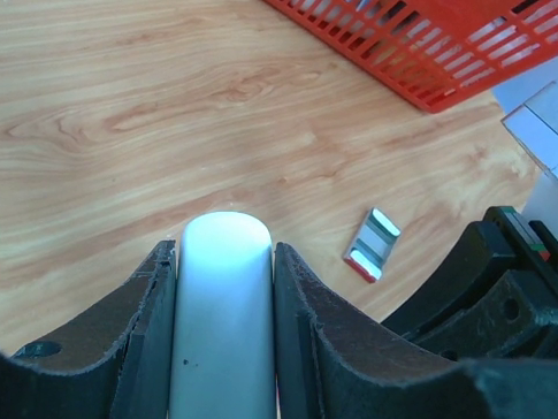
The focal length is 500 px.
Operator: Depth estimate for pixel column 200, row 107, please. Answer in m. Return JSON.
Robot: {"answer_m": 0.47}
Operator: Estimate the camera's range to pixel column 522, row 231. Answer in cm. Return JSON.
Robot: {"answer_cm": 21}
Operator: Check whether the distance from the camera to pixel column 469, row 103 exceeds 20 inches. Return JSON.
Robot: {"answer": true}
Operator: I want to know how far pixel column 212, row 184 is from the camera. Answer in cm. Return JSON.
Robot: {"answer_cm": 45}
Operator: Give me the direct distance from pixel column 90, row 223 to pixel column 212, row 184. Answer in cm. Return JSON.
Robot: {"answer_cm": 12}
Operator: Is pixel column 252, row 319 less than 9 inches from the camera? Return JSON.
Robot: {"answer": true}
